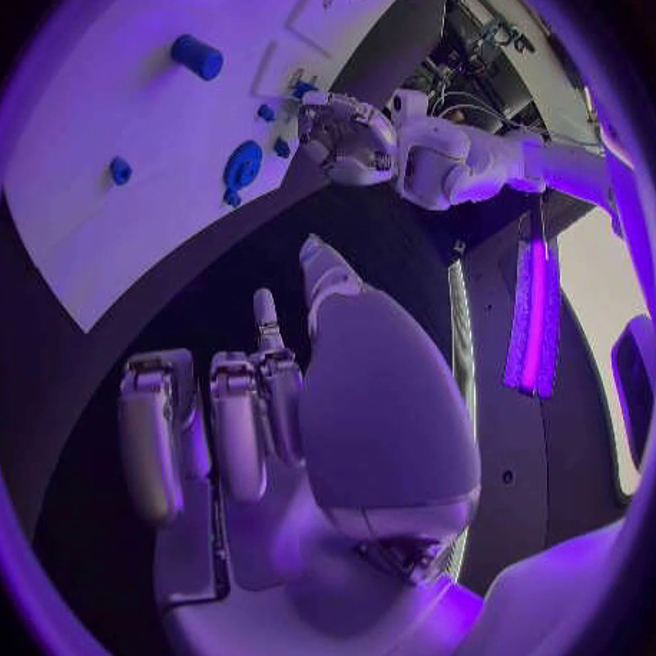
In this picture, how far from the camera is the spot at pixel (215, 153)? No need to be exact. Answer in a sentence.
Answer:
It's roughly 16 cm from the lens.
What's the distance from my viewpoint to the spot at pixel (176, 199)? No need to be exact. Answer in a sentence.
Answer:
I'd say 15 cm.
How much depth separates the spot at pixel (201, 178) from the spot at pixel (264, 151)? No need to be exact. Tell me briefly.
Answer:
About 7 cm.
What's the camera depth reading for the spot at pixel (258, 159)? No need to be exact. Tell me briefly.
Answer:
Roughly 21 cm.
